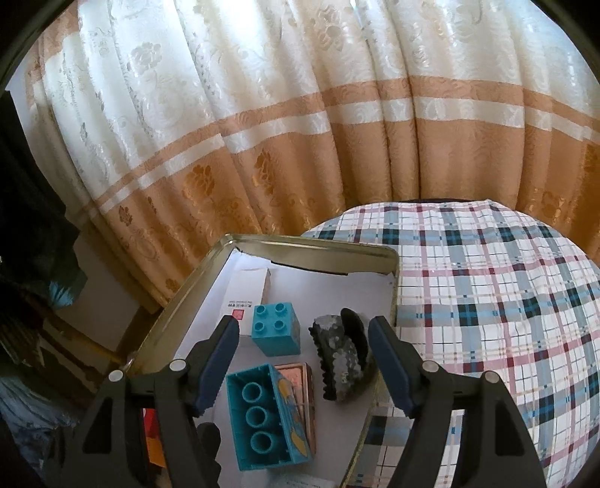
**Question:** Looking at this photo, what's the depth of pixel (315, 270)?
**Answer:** From the viewpoint of this photo, pixel (315, 270) is 9.8 inches away.

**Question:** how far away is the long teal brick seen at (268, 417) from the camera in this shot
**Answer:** The distance between the lens and the long teal brick seen at (268, 417) is 4.0 inches.

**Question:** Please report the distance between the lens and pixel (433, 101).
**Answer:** The range from the camera to pixel (433, 101) is 8.8 inches.

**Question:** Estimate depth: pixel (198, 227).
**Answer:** The image puts pixel (198, 227) at a depth of 20.5 inches.

